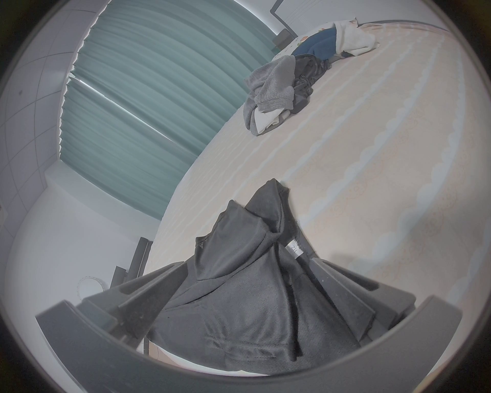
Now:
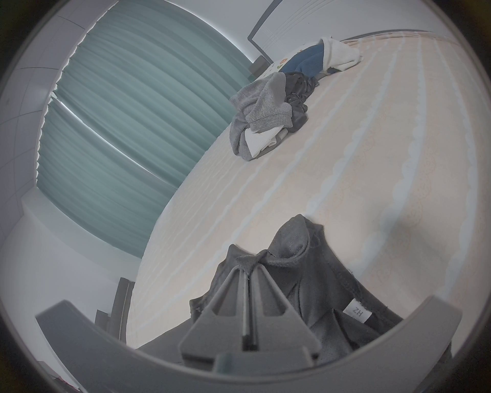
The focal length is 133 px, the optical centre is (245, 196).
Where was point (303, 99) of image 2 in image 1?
[312, 82]
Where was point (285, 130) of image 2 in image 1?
[288, 111]
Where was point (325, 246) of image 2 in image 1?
[285, 202]
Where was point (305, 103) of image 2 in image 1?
[313, 86]
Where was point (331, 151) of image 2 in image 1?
[313, 134]
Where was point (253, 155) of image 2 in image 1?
[259, 131]
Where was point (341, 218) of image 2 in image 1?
[302, 185]
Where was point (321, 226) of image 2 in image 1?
[288, 189]
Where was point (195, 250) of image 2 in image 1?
[206, 205]
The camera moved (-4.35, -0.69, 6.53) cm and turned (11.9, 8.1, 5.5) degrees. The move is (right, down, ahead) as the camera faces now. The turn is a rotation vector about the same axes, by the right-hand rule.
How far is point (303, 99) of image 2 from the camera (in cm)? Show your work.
Same point in image 1: (312, 82)
Lens distortion: too large to triangulate
Depth by eye ≈ 29.4 cm
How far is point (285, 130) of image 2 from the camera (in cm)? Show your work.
Same point in image 1: (288, 111)
Lens distortion: too large to triangulate
Depth by eye ≈ 25.9 cm
